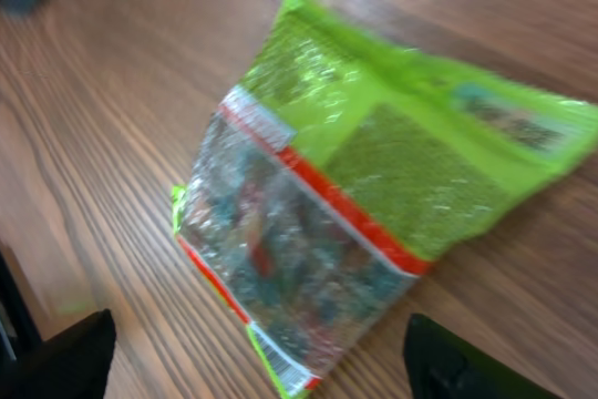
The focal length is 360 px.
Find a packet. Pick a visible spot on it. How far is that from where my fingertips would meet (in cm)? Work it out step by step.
Where the fingertips would meet: at (258, 330), depth ≈ 9.5 cm
Packet: at (377, 147), depth ≈ 14.5 cm
Ahead = object depth - fingertip depth = 14.5 - 9.5 = 5.0 cm
Right of the fingertips ≈ 4.8 cm
Down from the fingertips ≈ -5.5 cm
Total distance = sqrt(ahead^2 + right^2 + down^2) = sqrt(5.0^2 + 4.8^2 + (-5.5)^2) = 8.8 cm
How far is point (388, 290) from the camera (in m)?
0.144
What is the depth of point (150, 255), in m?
0.251
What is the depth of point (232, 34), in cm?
22.3
